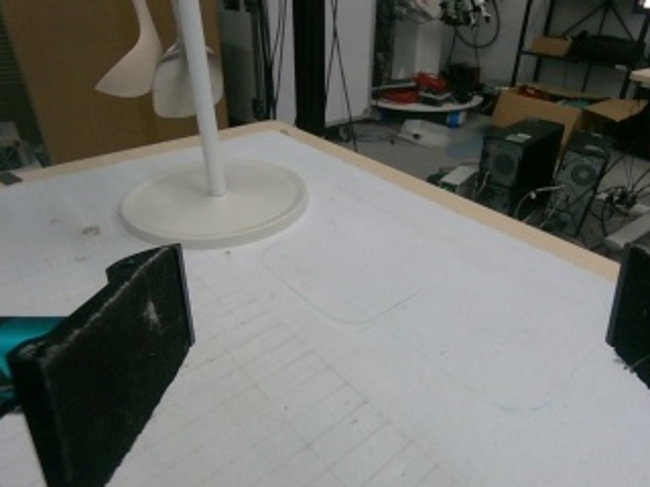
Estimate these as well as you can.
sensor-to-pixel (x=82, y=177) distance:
60 centimetres.
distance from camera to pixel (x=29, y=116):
226 centimetres.
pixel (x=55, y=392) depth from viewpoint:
5 centimetres.
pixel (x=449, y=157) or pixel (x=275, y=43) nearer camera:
Pixel (x=275, y=43).
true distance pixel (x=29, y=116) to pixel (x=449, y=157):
217 centimetres.
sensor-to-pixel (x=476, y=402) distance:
28 centimetres.
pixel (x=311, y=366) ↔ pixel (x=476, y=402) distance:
11 centimetres.
